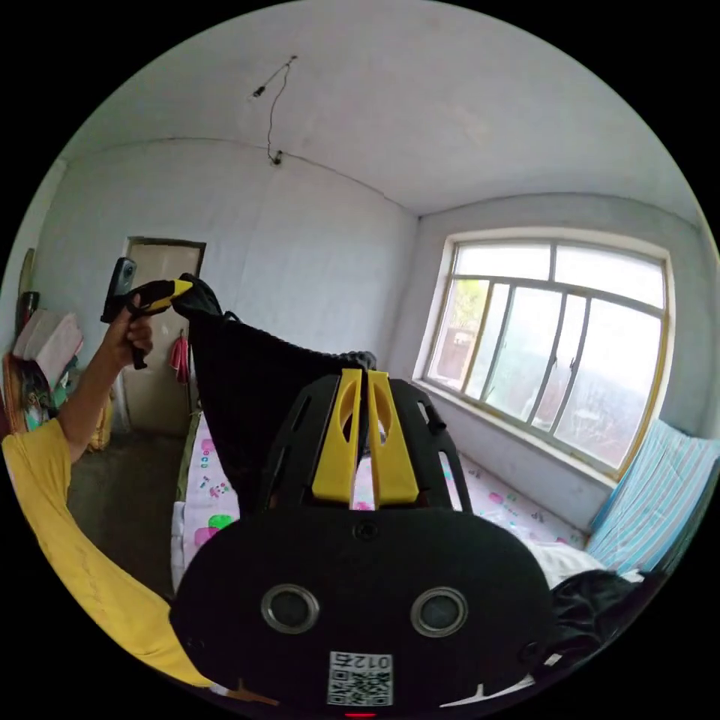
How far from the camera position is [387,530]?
4.4 cm

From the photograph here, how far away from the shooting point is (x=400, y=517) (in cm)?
4.7

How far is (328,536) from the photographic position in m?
0.042
